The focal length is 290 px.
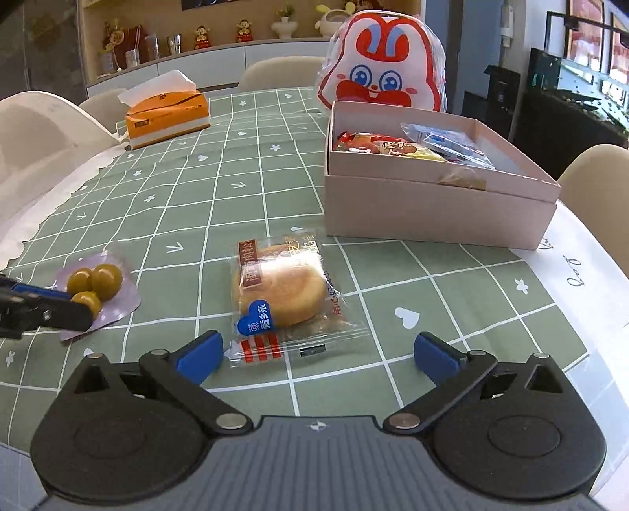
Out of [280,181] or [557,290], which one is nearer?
[557,290]

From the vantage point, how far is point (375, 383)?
13.9 cm

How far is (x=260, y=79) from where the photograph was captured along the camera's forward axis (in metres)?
0.813

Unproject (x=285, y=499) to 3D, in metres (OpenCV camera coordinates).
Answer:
(-0.005, 0.036, 0.034)

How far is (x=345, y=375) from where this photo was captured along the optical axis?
0.143 metres

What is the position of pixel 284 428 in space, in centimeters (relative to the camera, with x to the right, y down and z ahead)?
(-0.7, 3.2, 5.2)

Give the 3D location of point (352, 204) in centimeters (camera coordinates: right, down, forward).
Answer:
(2.5, -4.4, 20.8)

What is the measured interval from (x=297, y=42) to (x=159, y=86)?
962 millimetres

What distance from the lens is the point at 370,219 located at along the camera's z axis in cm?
21.5

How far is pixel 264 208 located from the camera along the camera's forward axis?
259 mm

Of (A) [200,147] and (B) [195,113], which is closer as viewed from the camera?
(A) [200,147]

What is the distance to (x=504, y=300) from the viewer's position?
0.174 meters

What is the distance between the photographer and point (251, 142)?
1.310 feet

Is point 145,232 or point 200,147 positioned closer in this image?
point 145,232

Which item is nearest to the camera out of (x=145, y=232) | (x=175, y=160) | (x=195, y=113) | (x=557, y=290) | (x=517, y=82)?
(x=557, y=290)

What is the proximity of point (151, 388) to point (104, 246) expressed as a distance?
21.8cm

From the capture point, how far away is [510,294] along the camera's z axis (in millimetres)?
177

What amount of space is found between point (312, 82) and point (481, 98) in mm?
1689

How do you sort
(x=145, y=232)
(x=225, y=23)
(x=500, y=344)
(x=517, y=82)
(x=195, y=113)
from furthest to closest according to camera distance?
(x=517, y=82) > (x=225, y=23) > (x=195, y=113) > (x=145, y=232) > (x=500, y=344)

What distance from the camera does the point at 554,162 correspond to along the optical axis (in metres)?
1.467

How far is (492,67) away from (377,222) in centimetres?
249.2

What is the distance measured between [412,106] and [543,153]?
1.973 metres

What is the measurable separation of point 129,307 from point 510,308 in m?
0.260
